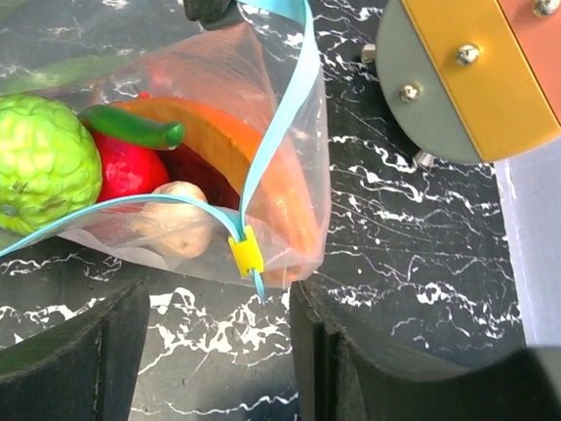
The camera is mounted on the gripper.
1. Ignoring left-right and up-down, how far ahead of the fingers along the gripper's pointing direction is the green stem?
Around 6.4 cm to go.
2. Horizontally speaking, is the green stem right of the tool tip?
no
